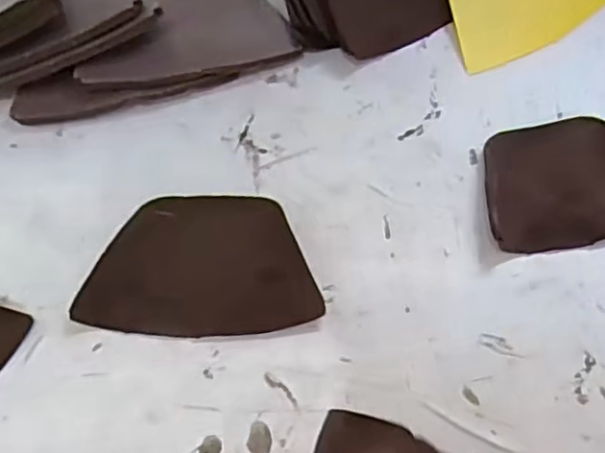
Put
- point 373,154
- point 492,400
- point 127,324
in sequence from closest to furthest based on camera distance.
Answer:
1. point 492,400
2. point 127,324
3. point 373,154

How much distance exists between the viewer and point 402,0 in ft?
1.270

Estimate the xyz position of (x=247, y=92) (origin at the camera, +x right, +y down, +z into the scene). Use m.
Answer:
(-0.030, -0.074, 0.374)

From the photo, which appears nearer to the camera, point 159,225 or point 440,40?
point 159,225

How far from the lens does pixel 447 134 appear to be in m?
0.354

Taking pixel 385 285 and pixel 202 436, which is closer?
pixel 202 436

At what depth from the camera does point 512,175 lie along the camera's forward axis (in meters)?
0.330

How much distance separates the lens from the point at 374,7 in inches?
15.12

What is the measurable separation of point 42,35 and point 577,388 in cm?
32.2

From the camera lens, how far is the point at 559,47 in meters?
0.381

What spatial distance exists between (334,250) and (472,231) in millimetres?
70

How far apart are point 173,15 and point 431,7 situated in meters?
0.150

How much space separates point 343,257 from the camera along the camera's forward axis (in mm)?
322

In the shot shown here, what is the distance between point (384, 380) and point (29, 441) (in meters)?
0.154

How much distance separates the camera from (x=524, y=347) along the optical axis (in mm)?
292

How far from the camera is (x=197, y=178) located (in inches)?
13.79

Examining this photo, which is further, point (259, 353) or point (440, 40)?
point (440, 40)

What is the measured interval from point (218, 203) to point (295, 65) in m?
0.101

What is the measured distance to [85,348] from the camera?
30.7 centimetres

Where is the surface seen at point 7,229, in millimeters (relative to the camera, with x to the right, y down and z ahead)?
(-145, 2, 342)

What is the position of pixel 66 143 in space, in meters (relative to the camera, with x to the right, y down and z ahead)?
(-0.124, -0.044, 0.366)

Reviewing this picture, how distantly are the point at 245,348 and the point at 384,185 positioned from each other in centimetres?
11.0

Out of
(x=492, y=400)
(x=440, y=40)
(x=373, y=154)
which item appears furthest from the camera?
(x=440, y=40)
